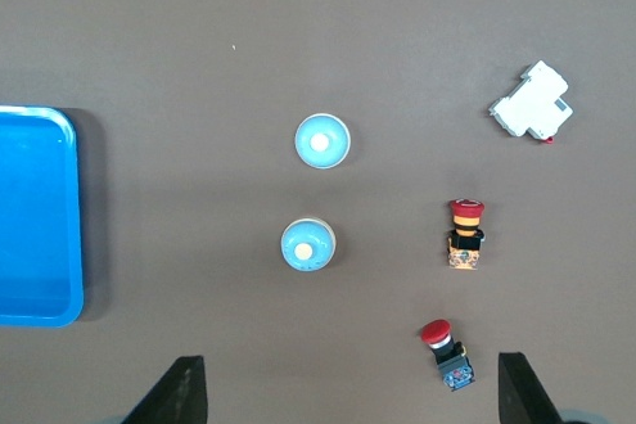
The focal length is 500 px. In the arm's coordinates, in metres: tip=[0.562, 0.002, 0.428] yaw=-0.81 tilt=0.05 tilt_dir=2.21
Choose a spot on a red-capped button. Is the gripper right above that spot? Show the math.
Red-capped button: pixel (437, 330)
Going straight down, the gripper lands at: (389, 192)
Error right in the picture ≈ 0.056 m
Error up in the picture ≈ -0.163 m
Picture right, in the arm's axes = (cos(yaw), sin(yaw)) = (cos(-0.81), sin(-0.81)) = (0.689, -0.724)
Picture up, in the arm's axes = (-sin(yaw), cos(yaw)) = (0.724, 0.689)
Move = error right · picture right + error up · picture up = 0.056 · (0.689, -0.724) + (-0.163) · (0.724, 0.689) = (-0.079, -0.153) m
Target = tip + move = (0.562, 0.002) + (-0.079, -0.153) = (0.483, -0.151) m
Length of the move = √((-0.079)² + (-0.153)²) = 0.172 m
Lined up (within 0.02 m)? 0.172 ≥ 0.02, so no
